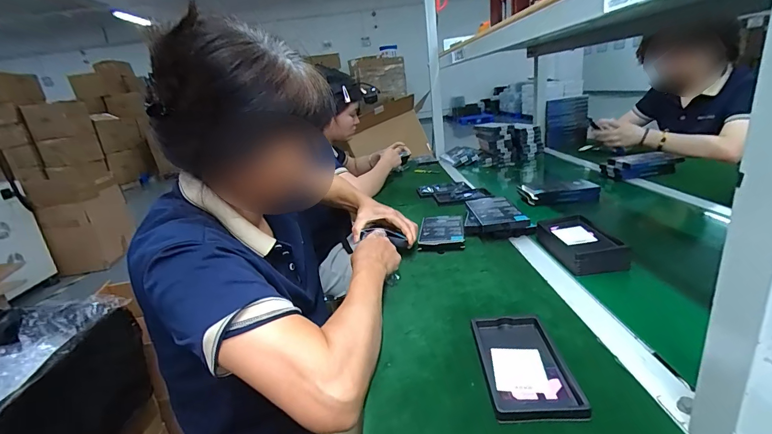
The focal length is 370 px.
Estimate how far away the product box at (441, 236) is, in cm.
81.7
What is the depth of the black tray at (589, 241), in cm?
67.8
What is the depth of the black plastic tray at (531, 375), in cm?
43.3
